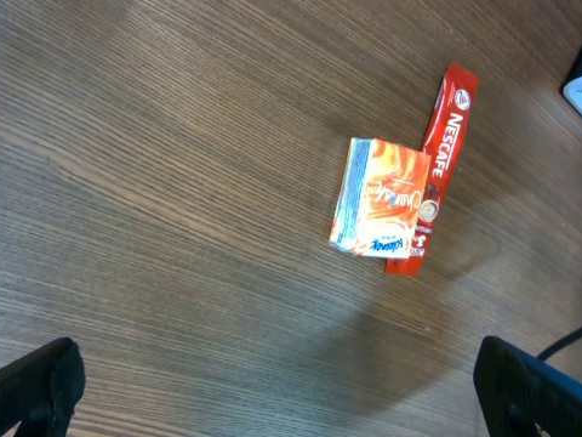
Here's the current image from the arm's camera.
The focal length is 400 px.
Is the packet located at (384, 175) positioned less than 30 cm from the arm's fingertips?
a. Yes
b. No
a
